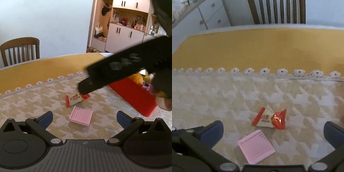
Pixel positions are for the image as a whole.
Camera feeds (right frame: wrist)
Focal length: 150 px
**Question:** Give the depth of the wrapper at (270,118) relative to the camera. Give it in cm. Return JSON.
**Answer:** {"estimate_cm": 21.9}

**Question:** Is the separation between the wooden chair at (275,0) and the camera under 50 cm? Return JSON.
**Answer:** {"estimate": false}

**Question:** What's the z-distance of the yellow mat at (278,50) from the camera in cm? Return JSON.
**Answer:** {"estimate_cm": 34.5}

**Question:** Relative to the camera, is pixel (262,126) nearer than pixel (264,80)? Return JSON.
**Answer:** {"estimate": true}

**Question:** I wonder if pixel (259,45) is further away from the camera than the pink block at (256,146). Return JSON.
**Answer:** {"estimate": true}

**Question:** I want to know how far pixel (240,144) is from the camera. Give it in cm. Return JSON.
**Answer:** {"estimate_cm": 21.7}

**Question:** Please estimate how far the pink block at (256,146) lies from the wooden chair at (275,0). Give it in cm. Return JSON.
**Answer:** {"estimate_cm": 98.2}

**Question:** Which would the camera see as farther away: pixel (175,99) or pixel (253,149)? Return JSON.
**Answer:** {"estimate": "pixel (175,99)"}

